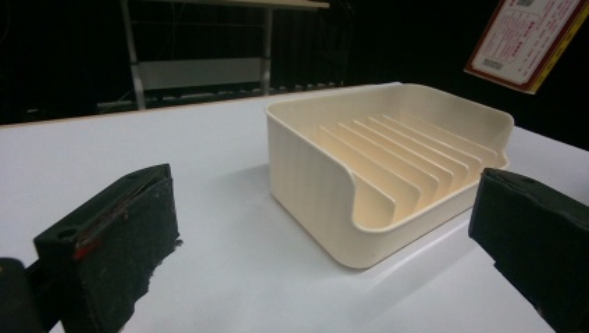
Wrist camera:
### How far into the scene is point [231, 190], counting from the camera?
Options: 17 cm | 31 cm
31 cm

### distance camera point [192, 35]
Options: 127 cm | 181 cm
181 cm

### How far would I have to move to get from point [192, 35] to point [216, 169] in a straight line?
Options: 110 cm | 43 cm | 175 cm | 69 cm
175 cm

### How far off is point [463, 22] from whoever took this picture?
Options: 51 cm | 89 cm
89 cm

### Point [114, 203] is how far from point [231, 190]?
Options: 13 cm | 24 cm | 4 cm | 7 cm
24 cm

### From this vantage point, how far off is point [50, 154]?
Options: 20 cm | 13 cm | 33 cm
33 cm

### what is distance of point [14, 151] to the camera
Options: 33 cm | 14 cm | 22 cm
33 cm

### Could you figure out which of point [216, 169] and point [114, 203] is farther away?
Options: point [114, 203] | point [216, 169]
point [216, 169]

